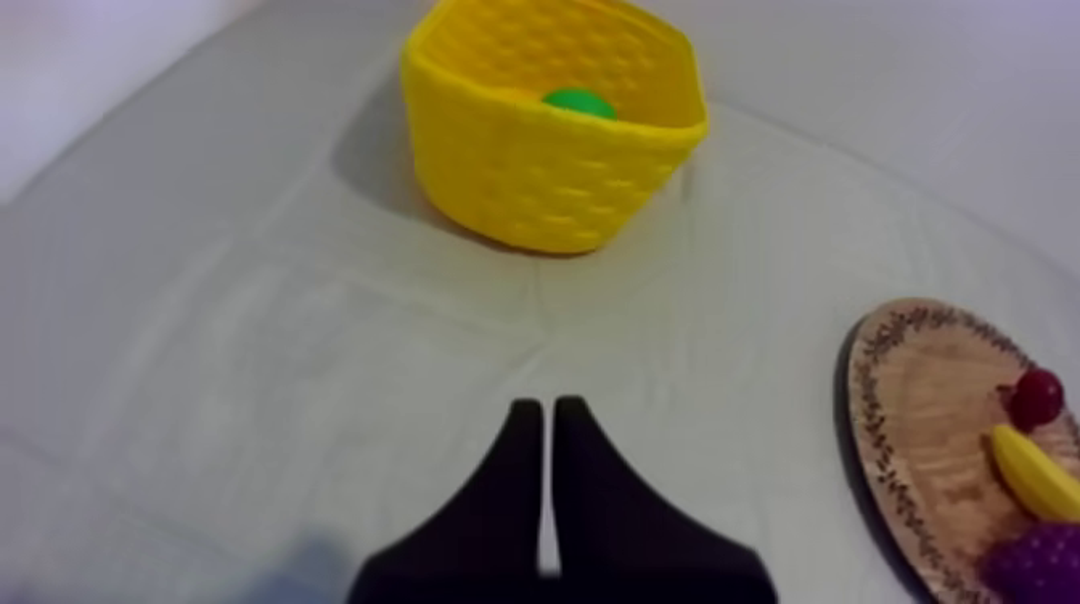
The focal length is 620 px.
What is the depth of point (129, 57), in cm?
41.7
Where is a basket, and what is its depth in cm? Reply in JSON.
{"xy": [547, 163], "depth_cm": 34.6}
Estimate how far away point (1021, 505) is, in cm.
35.3
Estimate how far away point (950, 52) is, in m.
0.551
